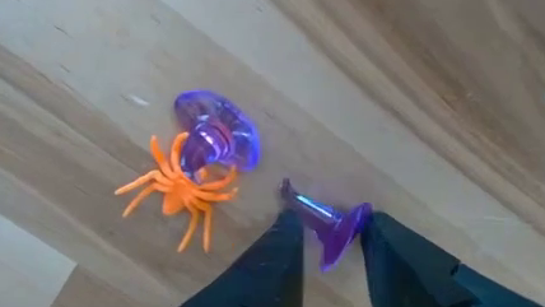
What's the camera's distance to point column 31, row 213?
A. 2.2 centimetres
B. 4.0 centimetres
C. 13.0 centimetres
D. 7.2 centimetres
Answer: C
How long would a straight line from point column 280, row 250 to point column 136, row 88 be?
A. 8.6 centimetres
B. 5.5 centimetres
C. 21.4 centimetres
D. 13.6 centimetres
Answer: B
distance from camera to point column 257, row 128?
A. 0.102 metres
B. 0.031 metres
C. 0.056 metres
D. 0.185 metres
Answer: A
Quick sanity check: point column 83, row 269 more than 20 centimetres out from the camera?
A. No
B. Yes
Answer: A
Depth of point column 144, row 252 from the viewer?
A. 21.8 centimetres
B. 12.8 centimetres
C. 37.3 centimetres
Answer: B
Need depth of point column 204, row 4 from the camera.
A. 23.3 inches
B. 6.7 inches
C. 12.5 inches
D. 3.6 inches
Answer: D
